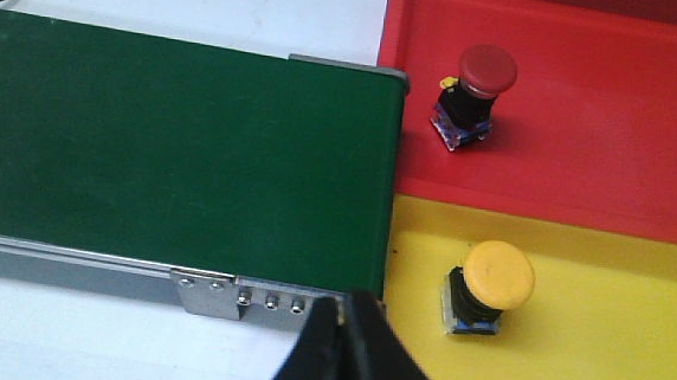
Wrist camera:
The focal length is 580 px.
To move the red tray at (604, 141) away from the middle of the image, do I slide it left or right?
Right.
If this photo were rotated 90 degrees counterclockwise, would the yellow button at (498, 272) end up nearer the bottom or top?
Top.
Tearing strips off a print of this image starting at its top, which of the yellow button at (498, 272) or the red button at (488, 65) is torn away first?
The red button.
